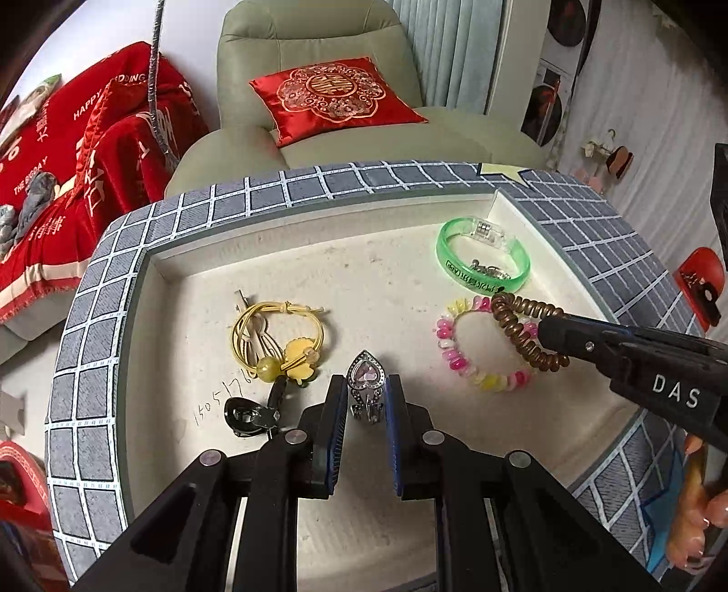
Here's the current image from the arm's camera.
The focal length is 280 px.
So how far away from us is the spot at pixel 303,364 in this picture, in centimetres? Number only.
13.8
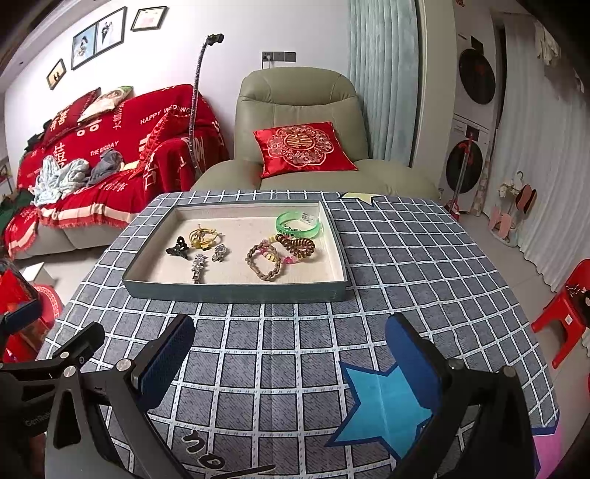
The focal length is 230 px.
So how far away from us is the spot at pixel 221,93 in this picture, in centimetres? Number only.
136.5
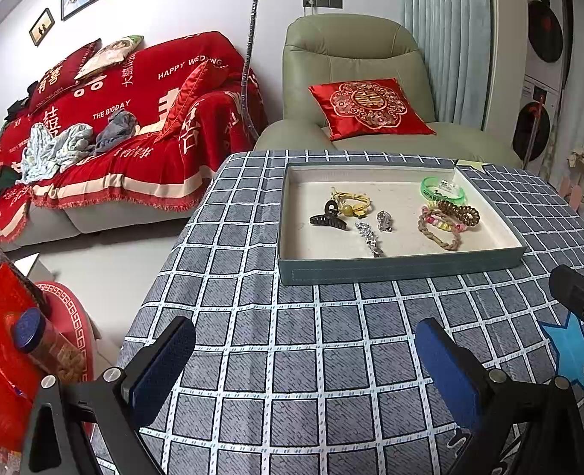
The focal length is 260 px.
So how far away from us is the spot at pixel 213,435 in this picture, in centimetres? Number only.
14.7
